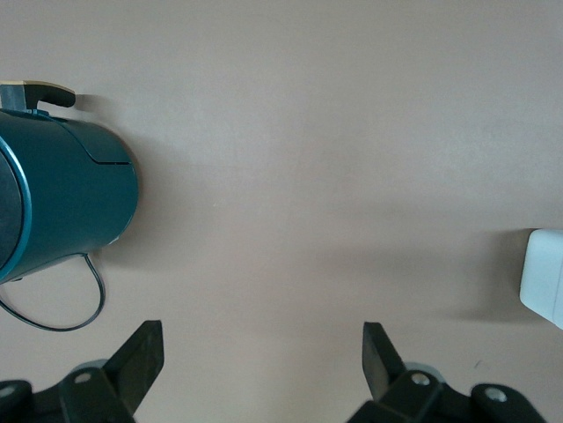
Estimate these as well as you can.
To be aimed dead at the dark teal cylinder @ [62, 197], I should move in my camera view up.
